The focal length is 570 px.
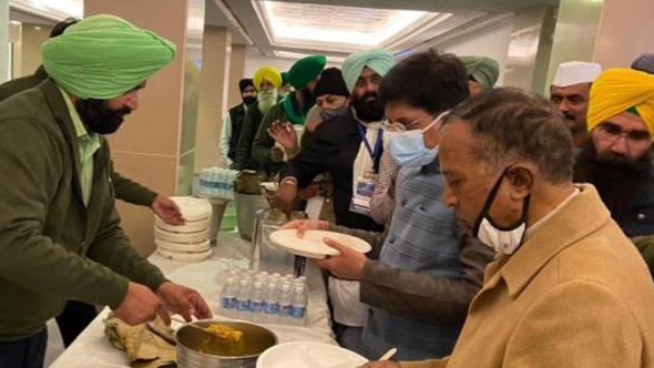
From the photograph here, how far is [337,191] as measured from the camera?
2111 millimetres

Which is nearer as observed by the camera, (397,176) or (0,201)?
(0,201)

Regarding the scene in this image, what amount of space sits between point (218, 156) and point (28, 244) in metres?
2.89

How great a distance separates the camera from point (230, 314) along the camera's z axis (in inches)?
61.3

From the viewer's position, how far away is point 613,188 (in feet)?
4.16

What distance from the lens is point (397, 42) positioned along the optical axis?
545 cm

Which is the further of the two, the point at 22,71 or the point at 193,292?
the point at 22,71

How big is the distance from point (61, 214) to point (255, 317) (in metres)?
0.64

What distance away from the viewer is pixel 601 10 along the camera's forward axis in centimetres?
212

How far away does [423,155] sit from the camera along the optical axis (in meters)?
1.27

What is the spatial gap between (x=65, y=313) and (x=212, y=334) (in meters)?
1.04

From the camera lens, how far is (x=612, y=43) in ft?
6.97

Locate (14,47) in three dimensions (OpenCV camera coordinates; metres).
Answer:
(-4.01, -1.76, 7.27)

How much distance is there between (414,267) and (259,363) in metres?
0.44

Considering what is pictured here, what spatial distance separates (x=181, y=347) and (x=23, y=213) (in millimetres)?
357

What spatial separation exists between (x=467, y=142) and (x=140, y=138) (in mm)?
1846

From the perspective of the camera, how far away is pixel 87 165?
117 centimetres

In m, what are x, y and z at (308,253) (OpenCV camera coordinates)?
(-0.04, 0.16, 1.30)

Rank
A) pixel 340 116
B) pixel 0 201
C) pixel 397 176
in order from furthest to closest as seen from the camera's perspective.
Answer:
pixel 340 116 → pixel 397 176 → pixel 0 201

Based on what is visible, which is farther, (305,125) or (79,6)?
(79,6)

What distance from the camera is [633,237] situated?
1.17 meters

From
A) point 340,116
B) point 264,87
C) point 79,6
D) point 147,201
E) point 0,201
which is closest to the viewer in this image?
point 0,201

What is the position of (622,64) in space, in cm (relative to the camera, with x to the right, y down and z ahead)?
(111, -45, 213)
